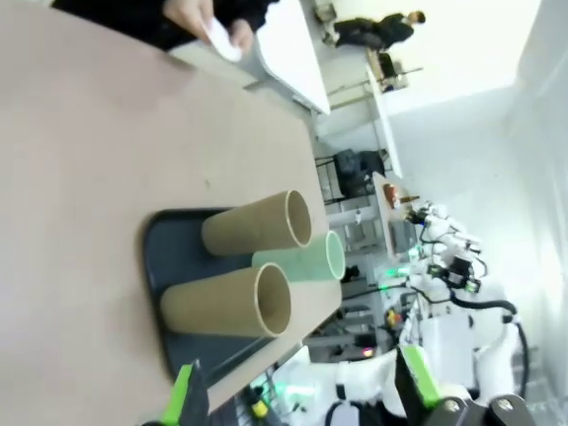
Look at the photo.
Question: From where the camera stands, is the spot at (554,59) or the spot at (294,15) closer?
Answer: The spot at (294,15)

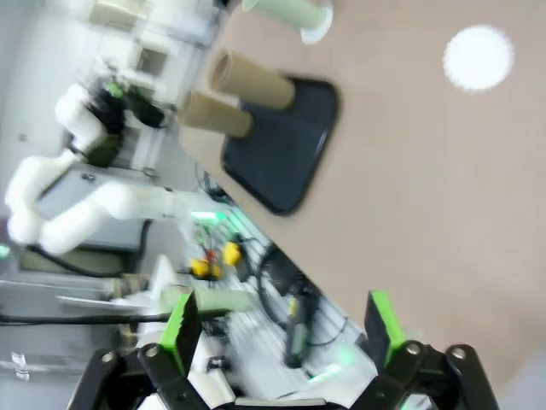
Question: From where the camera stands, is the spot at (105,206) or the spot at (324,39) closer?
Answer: The spot at (324,39)

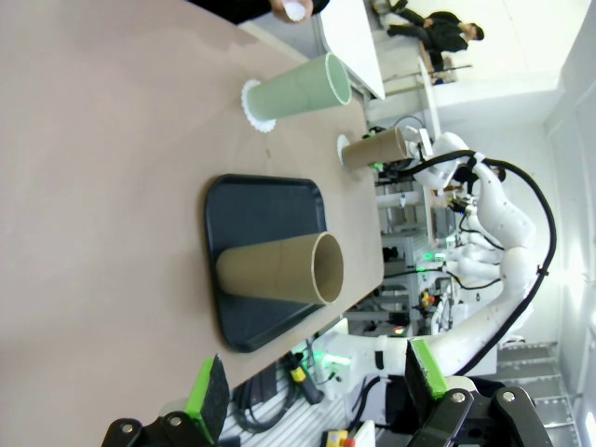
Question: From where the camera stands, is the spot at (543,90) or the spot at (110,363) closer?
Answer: The spot at (110,363)

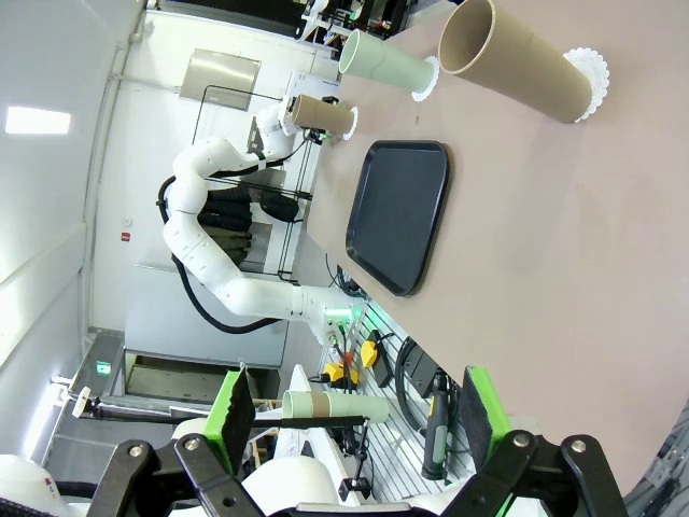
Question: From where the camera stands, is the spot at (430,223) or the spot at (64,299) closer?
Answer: The spot at (430,223)

